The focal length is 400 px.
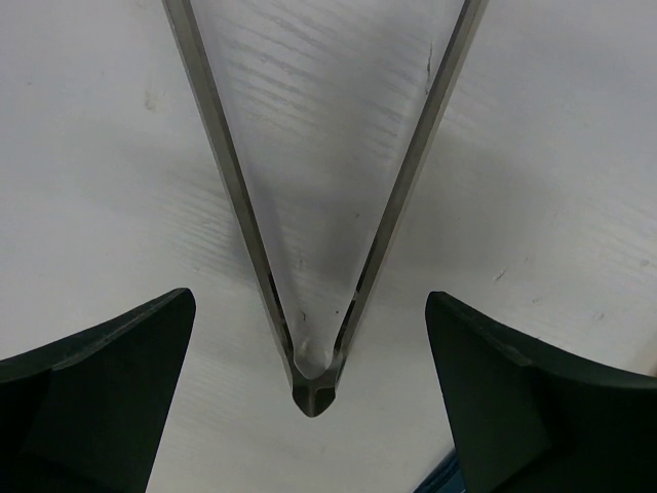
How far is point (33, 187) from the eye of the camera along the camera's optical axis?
0.173 meters

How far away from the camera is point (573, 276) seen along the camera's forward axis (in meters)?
0.173

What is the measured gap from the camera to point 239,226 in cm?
17.4

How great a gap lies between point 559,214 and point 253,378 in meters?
0.160

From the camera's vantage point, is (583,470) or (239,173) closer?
(583,470)

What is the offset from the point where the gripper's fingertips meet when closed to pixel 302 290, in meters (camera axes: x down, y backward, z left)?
(0.000, -0.034, 0.004)

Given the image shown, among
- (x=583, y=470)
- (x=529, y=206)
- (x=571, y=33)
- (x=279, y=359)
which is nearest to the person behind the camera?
(x=583, y=470)

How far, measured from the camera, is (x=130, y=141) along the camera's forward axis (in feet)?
0.535

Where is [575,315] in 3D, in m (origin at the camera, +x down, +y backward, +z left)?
(0.028, -0.179, -0.113)

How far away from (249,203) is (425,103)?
8.0cm

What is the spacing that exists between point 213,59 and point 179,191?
55mm

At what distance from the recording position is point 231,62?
150 mm

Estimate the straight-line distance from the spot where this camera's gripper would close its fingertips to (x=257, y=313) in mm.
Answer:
49

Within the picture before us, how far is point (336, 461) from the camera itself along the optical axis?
220mm

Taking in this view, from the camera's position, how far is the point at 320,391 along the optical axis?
0.660ft

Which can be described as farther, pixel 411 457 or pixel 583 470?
pixel 411 457

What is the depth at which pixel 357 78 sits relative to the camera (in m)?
0.149

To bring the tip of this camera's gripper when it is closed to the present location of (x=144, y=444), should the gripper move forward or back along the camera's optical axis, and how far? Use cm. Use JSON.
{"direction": "back", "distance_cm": 3.8}

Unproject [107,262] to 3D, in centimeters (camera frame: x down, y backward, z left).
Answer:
(0.4, -18.4, 10.0)

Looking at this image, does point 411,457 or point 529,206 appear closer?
point 529,206

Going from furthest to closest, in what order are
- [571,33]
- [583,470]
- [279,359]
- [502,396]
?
[279,359], [571,33], [502,396], [583,470]

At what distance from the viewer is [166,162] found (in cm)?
16.5

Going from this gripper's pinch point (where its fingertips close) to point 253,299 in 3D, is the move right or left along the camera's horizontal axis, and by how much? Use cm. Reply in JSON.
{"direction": "left", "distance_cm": 2.8}

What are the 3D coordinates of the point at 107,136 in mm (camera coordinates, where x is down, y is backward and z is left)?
(-48, -163, 89)

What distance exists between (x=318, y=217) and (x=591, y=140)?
0.362 ft

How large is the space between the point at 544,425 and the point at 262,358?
0.147m

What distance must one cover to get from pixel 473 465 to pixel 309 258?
10.1 centimetres
